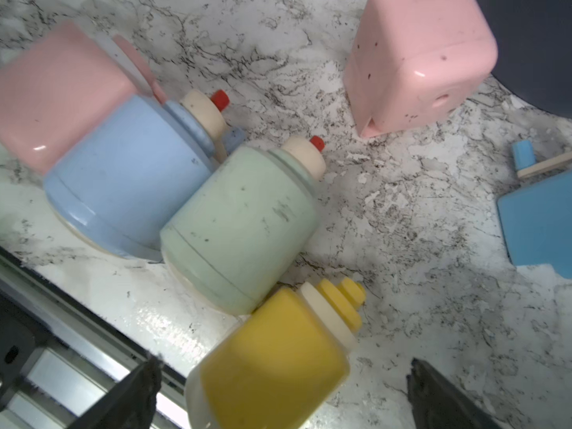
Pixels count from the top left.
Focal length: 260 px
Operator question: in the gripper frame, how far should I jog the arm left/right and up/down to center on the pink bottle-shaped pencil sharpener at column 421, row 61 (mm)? 69mm right, 99mm up
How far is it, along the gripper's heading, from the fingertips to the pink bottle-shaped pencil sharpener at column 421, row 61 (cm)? 9.5cm
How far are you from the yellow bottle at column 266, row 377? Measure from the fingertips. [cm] 1.0cm
